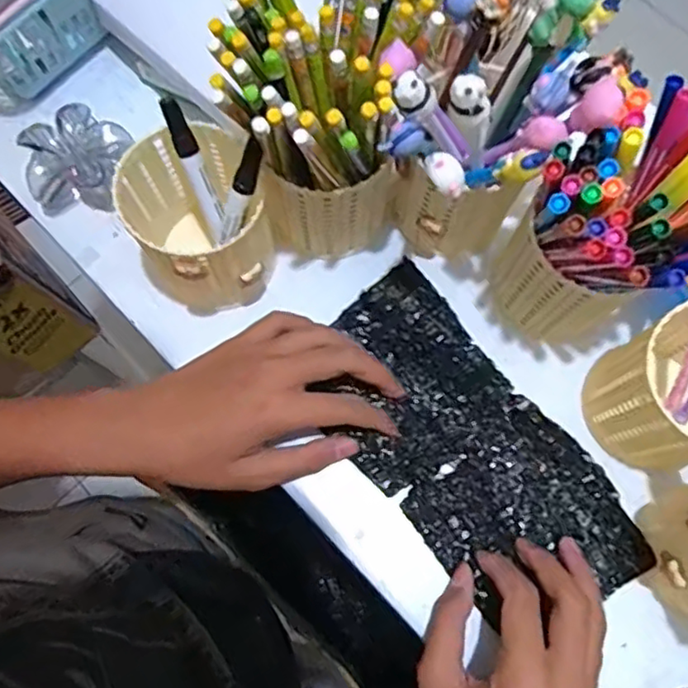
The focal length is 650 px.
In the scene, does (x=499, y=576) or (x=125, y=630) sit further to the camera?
(x=125, y=630)

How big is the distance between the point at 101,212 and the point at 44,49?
0.405 feet

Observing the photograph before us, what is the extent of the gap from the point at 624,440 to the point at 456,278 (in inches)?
8.18

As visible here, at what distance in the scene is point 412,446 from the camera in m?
0.422

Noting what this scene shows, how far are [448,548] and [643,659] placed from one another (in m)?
0.134

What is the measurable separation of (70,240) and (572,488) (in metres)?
0.385

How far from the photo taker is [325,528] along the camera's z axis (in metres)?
0.428

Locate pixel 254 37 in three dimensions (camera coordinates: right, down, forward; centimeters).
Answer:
(-4.5, -15.3, 32.2)

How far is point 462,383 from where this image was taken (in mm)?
429

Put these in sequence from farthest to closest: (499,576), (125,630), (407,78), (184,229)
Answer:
(184,229), (125,630), (499,576), (407,78)

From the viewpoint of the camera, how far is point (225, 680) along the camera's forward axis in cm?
44.9

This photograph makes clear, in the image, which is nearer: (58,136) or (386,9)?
(386,9)

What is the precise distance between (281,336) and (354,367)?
0.052 metres

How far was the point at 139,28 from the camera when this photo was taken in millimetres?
562

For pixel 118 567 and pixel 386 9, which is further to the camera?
pixel 118 567

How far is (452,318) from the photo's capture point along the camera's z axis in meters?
0.432

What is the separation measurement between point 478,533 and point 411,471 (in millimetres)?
57

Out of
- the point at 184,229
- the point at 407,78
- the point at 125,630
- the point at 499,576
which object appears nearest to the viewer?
the point at 407,78

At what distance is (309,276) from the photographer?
45.8cm

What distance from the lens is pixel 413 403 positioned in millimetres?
434

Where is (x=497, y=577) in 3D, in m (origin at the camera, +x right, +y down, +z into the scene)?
(0.090, 0.138, 0.380)

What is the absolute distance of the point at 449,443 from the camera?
42.3cm

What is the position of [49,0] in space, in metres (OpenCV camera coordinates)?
(-0.194, -0.227, 0.426)
